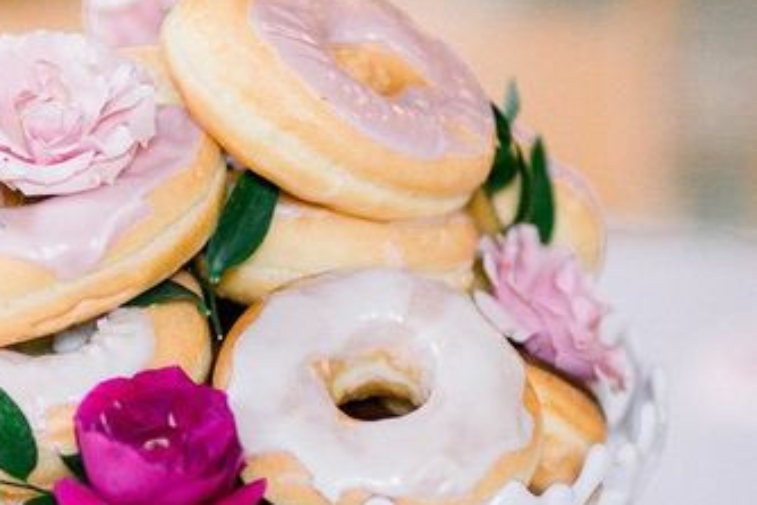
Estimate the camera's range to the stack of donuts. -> 1.093m
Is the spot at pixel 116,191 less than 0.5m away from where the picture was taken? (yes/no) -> no
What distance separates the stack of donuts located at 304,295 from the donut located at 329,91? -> 0.057m
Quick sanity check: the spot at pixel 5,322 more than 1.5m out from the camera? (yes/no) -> no
